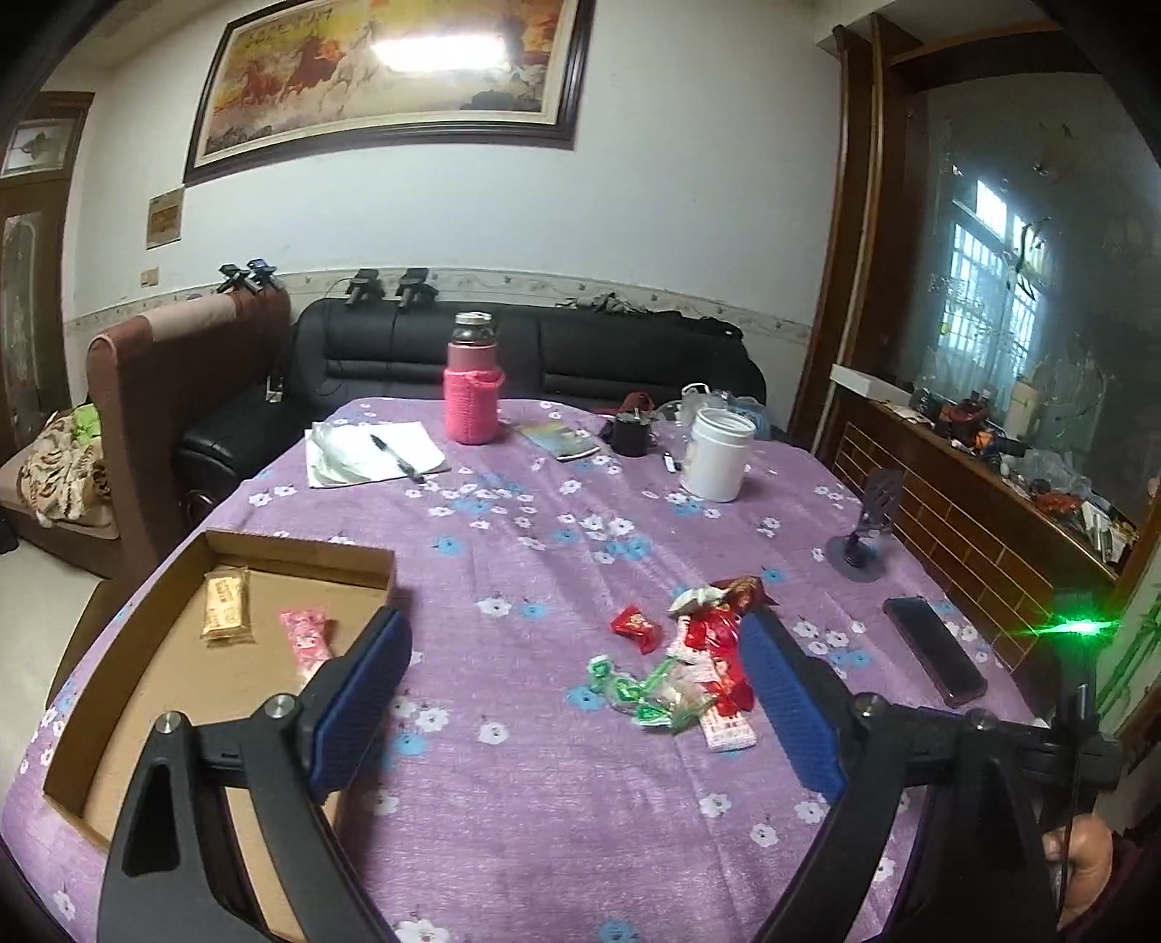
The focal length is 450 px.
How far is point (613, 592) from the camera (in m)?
0.39
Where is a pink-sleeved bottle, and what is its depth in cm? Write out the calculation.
Location: (474, 392)
Endpoints: (442, 378), (504, 378)
Apparent size = 504 - 442 = 62 px
Actual size ≈ 8.8 cm
Distance = focal length * actual size / apparent size = 450 * 8.8 / 62 = 63.9 cm
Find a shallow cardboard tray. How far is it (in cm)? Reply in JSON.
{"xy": [289, 545], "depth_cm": 32.2}
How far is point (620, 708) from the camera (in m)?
0.28
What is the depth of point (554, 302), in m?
1.67
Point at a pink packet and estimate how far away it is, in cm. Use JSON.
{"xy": [309, 639], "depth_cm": 25.5}
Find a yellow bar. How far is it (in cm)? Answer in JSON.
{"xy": [226, 606], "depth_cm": 26.6}
